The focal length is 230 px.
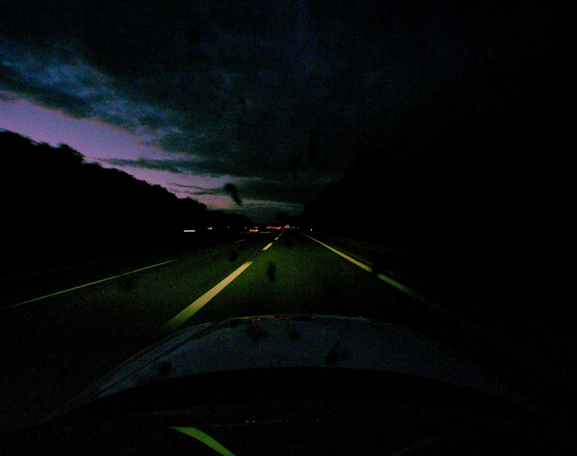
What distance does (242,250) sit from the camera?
1583 centimetres

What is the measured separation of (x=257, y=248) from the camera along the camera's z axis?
16.9m

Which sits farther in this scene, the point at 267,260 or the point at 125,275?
the point at 267,260

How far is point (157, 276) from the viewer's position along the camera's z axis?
755cm

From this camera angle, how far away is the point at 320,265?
9118mm

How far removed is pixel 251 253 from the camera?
45.3ft

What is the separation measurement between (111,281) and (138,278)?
70cm

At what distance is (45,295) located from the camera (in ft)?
18.3

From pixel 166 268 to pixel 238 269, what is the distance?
302 cm

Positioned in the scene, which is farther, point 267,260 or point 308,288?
point 267,260

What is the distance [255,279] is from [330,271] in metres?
2.62

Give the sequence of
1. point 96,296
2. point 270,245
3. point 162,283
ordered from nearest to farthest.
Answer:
point 96,296 < point 162,283 < point 270,245

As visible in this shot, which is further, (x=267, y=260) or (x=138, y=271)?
(x=267, y=260)

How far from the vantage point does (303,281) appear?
21.2 ft

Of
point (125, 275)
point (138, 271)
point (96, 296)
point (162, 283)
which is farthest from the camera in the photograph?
point (138, 271)

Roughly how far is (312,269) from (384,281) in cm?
263

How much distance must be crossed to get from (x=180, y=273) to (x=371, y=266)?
6.80 metres

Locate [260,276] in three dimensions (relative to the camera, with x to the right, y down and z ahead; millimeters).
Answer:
(-877, 1495, 7315)

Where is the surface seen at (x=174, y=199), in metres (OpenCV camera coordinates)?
(-38.72, -9.58, 80.10)

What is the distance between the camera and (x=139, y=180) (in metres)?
64.4

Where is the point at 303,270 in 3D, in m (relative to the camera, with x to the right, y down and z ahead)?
(0.54, 1.47, 8.15)

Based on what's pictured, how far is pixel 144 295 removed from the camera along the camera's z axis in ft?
17.9

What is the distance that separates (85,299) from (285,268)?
561cm
